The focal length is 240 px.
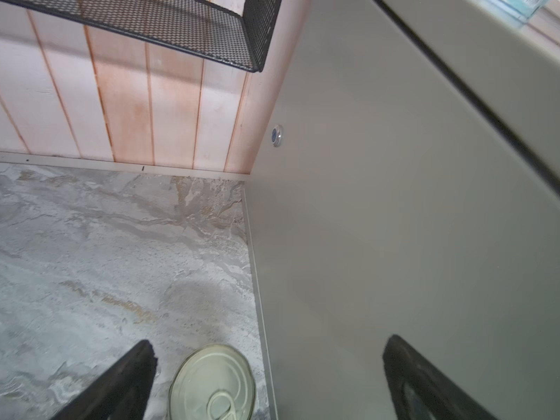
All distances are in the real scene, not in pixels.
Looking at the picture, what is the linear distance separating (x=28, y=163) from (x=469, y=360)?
0.564 m

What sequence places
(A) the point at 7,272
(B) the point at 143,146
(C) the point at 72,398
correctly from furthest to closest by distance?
(B) the point at 143,146
(A) the point at 7,272
(C) the point at 72,398

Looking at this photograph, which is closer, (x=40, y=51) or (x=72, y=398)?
(x=72, y=398)

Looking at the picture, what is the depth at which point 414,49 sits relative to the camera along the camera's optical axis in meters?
0.135

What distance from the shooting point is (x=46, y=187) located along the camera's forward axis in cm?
33.4

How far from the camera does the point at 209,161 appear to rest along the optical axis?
47.6 centimetres

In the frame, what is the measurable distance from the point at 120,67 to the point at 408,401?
0.430 m

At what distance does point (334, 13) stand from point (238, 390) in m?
0.316

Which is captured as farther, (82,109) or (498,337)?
(82,109)

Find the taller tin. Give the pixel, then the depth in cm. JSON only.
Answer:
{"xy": [212, 385], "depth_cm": 19.7}

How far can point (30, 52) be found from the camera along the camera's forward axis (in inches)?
11.03

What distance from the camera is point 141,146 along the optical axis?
41.3 centimetres

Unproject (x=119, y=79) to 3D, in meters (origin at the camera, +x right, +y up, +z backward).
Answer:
(-0.228, 0.172, -0.328)

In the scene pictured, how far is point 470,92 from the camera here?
0.109 meters

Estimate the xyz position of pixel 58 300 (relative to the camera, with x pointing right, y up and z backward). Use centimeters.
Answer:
(-26.9, -10.3, -26.9)

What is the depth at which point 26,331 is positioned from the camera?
0.801 feet

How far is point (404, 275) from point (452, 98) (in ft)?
0.285

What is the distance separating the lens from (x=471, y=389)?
105 millimetres
